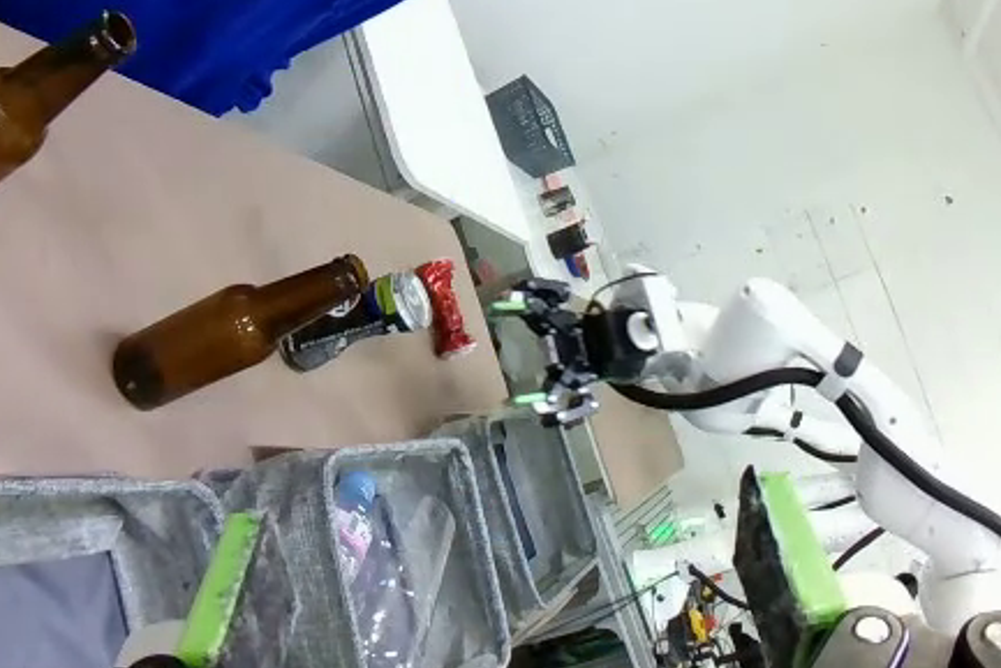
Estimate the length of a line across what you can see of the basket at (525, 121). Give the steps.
True size ≈ 26.8 cm
Opposite edges: (511, 83), (547, 173)
Size in the image = √((547 - 511)² + (173 - 83)²) = 97 px
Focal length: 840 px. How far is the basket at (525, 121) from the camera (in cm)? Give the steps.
Depth = focal length · true size / size in the image = 840 · 26.8 / 97 = 232.1 cm
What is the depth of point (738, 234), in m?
3.52
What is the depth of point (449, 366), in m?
1.09
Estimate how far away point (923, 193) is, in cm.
323.7
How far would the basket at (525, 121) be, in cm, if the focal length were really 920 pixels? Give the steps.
Depth = focal length · true size / size in the image = 920 · 26.8 / 97 = 254.2 cm
